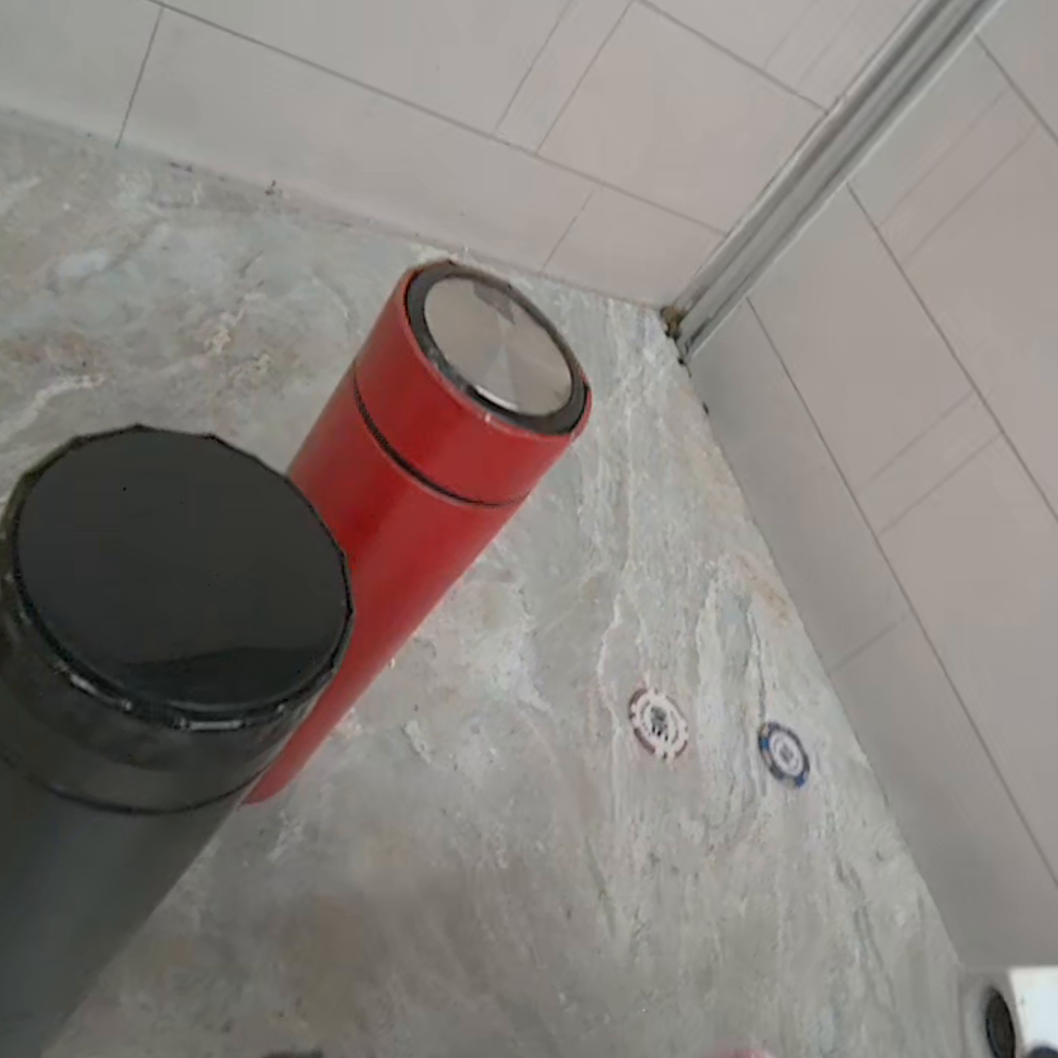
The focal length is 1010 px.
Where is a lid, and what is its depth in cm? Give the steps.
Location: (183, 578)
Edges: (170, 432), (192, 726)
Apparent size = sqrt((192 - 170)^2 + (726 - 432)^2) = 295 px
Real size: about 5.7 cm
Distance = focal length * real size / apparent size = 1010 * 5.7 / 295 = 19.5 cm
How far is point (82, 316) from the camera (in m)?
0.48
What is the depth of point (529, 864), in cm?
46.1
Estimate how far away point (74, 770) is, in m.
0.18
